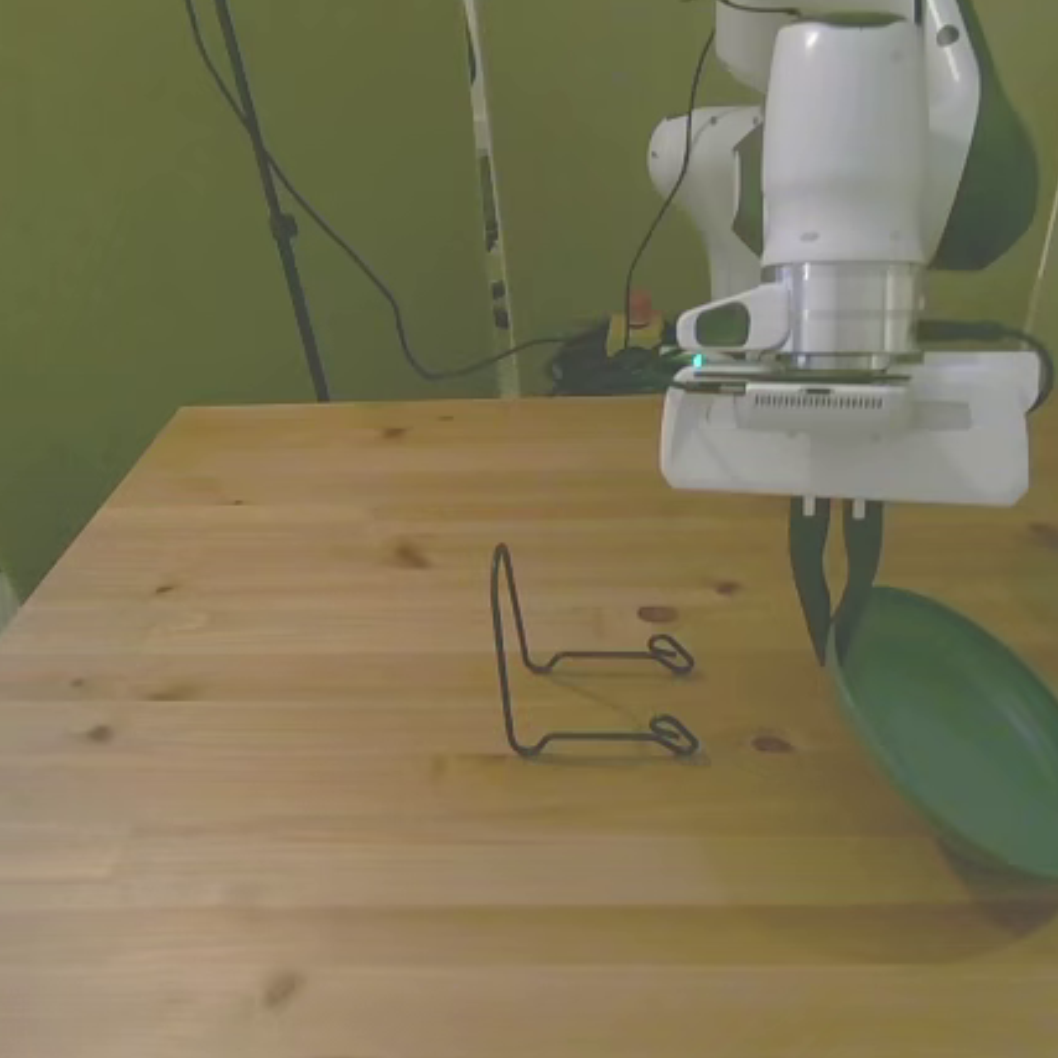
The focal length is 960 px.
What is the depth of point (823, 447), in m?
0.521
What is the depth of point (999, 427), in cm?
48.8
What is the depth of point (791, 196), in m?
0.491
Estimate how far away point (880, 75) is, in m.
0.466
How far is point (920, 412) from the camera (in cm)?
50.3
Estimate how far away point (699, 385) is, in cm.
53.6
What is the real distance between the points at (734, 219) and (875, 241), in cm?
10.8
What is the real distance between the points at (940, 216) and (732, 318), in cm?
14.8
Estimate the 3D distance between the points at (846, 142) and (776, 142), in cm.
3.9
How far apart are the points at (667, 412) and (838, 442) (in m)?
0.096
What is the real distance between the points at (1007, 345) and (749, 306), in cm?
13.4
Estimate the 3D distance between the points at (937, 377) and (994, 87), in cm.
21.2
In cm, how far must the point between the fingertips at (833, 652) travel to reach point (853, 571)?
5.5
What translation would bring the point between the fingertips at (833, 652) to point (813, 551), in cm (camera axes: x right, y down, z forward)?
-1.5, -6.0, -1.6
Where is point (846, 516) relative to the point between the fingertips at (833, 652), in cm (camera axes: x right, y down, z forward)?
0.1, -8.0, -2.5
